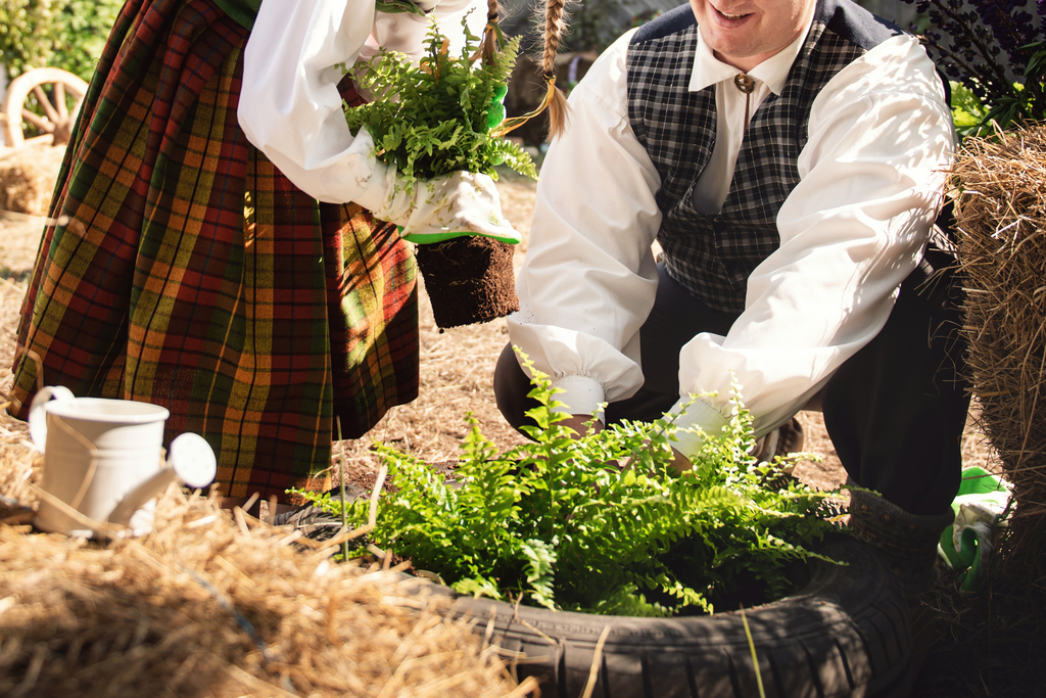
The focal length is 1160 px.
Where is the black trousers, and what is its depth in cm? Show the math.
Position in the image: (858, 403)
Opposite edges: (503, 353), (966, 399)
Apparent span = sqrt((966 - 503)**2 + (399 - 353)**2) = 465 px
Real span ~ 77.0 cm
Depth = focal length * real span / apparent span = 1160 * 77.0 / 465 = 192.1 cm
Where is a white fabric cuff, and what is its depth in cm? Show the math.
Position in the image: (695, 423)
Opposite edges: (679, 451), (708, 404)
Apparent span = sqrt((708 - 679)**2 + (451 - 404)**2) = 55 px
Real span ~ 8.0 cm
Depth = focal length * real span / apparent span = 1160 * 8.0 / 55 = 168.7 cm
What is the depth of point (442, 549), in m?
1.426
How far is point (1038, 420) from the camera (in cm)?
166.8
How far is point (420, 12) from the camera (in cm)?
179.7
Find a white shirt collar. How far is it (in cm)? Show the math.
Position in the image: (759, 73)
Opposite edges: (691, 74), (798, 54)
Apparent span = sqrt((798 - 691)**2 + (74 - 54)**2) = 109 px
Real span ~ 18.3 cm
Depth = focal length * real span / apparent span = 1160 * 18.3 / 109 = 194.8 cm
